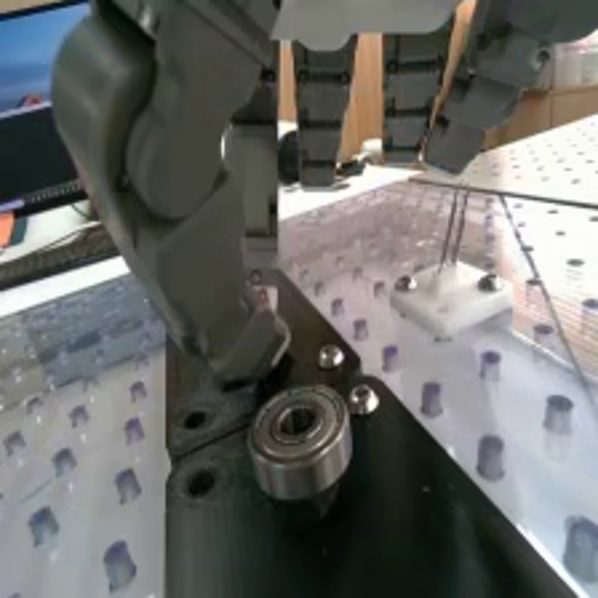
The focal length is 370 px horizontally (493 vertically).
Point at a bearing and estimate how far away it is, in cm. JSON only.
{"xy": [303, 444], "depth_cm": 8.0}
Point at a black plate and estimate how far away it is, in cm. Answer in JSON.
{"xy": [399, 535], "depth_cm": 7.6}
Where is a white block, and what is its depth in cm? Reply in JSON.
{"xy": [452, 300], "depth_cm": 15.3}
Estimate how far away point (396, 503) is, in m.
0.08
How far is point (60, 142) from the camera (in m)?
0.85
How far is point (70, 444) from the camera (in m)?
0.14
